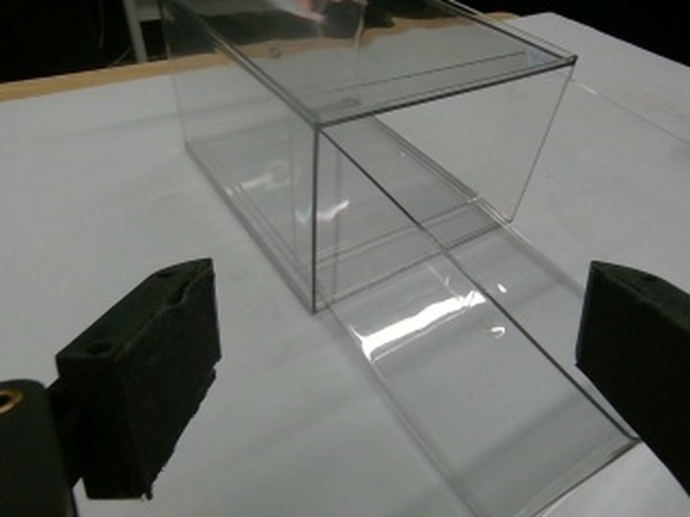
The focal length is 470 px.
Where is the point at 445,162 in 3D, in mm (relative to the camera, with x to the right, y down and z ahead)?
(63, -60, 290)

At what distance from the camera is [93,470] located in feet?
0.225

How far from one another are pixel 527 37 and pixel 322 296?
0.178 meters

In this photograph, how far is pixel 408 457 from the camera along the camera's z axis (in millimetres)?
197

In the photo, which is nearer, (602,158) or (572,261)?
(572,261)

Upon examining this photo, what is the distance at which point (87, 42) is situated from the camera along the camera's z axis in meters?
1.453

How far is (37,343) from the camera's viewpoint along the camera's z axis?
225 mm

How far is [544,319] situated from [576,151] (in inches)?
7.83

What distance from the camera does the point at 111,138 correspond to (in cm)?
35.3

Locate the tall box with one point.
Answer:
(371, 119)

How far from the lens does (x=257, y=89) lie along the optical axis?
207 millimetres

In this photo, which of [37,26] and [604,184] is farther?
[37,26]

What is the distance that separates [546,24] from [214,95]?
1.783ft

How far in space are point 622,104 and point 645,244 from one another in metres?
0.221

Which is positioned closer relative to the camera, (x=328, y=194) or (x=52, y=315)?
(x=328, y=194)

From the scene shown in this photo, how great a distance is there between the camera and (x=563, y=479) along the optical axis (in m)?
0.196

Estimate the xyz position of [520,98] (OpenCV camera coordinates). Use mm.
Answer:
(96, -88, 254)

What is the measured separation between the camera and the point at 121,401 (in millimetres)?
65
